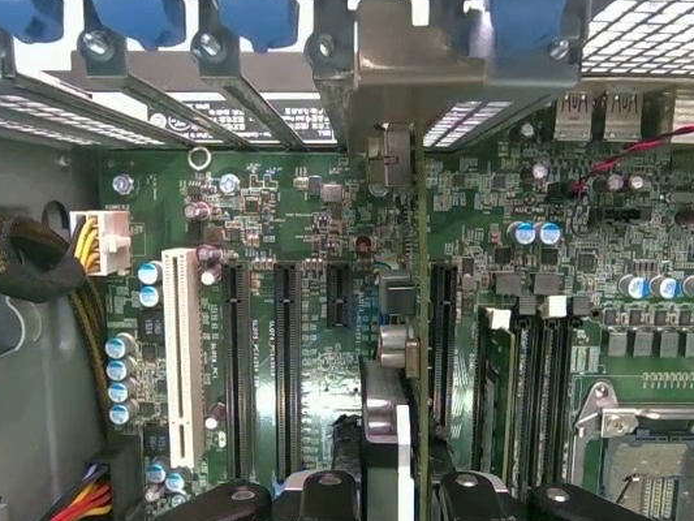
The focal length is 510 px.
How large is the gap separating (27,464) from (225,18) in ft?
0.54

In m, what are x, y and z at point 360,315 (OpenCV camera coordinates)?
(0.005, 0.022, 0.206)

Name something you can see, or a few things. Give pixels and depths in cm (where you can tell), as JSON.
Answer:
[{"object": "gpu", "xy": [396, 407]}, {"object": "motherboard", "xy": [300, 223], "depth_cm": 20.3}]

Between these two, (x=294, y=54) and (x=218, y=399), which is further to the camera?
(x=218, y=399)

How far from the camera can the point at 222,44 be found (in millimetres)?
91

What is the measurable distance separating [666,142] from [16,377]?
232 millimetres

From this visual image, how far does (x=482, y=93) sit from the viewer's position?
9.8 centimetres

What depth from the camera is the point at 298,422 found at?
0.21 m

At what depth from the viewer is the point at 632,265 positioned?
20.0cm

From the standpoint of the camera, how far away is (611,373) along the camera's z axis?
20.4 centimetres

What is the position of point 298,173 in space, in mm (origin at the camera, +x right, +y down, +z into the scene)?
(-19, -33, 202)

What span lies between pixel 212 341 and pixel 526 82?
0.519 ft

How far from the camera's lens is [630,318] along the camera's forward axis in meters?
0.20

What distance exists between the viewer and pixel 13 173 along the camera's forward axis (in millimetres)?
166

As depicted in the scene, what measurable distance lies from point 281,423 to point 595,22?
0.17 metres

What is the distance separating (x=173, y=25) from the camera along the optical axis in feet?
0.28

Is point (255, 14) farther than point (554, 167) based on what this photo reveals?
No

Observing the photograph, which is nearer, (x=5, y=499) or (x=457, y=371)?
(x=5, y=499)
